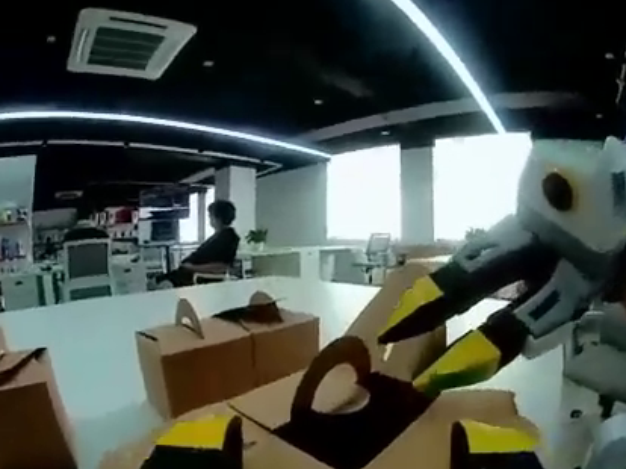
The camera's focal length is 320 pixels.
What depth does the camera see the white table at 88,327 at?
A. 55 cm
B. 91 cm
A
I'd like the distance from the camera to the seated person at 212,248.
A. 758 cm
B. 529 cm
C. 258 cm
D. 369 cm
C
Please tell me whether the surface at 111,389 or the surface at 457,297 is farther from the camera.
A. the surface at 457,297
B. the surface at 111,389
B
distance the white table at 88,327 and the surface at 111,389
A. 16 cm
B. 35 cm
B
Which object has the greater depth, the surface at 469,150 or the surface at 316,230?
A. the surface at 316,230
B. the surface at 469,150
A
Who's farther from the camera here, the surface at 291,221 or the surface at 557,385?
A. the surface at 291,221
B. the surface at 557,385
A
